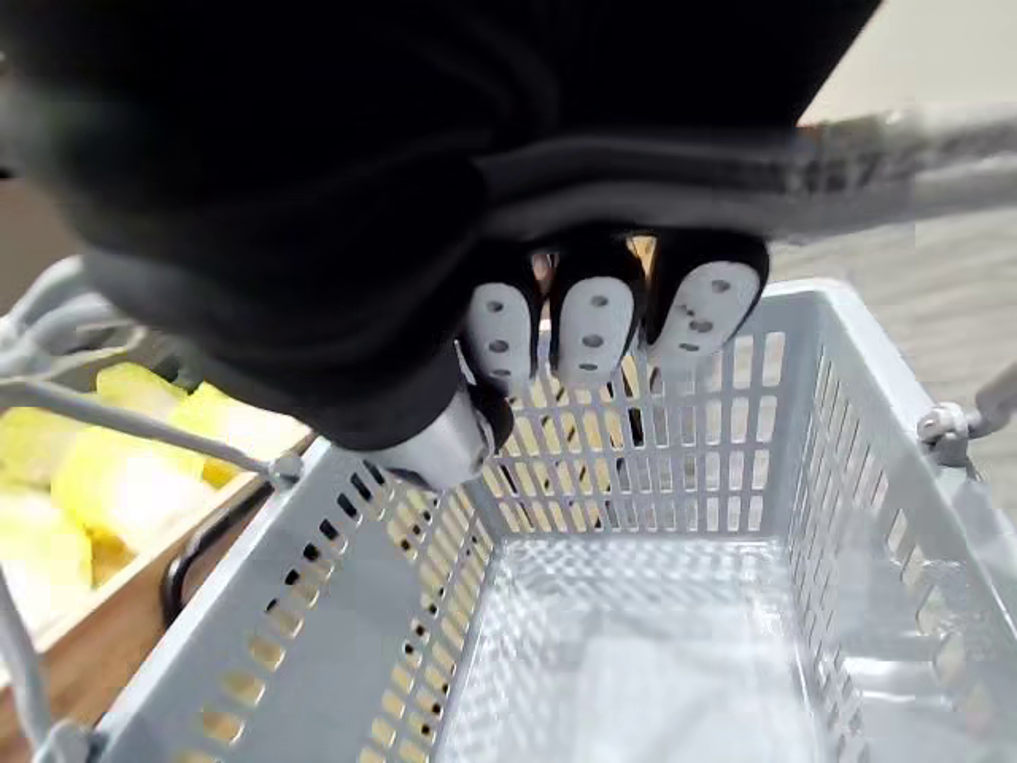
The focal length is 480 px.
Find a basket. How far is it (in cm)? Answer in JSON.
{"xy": [719, 565], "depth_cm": 33.5}
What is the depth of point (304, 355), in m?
0.06
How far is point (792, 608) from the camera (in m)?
0.30
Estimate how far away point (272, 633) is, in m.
0.20
